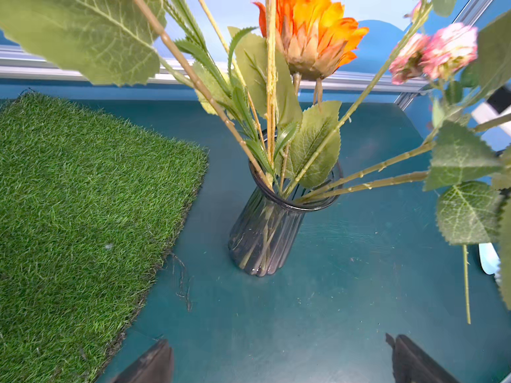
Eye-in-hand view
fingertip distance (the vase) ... 0.183 meters
